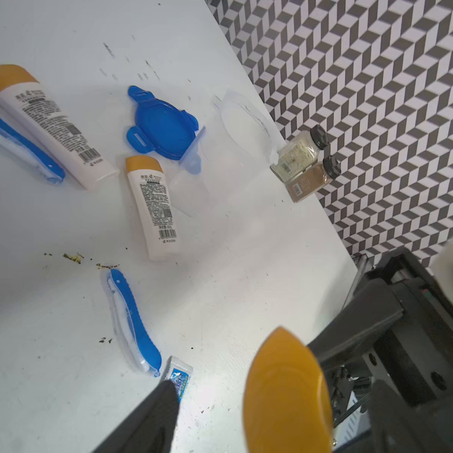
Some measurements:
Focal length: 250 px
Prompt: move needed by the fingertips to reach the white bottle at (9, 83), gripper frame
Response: Left by 237 millimeters, up by 105 millimeters, forward by 213 millimeters

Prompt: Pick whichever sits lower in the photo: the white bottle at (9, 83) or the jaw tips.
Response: The jaw tips

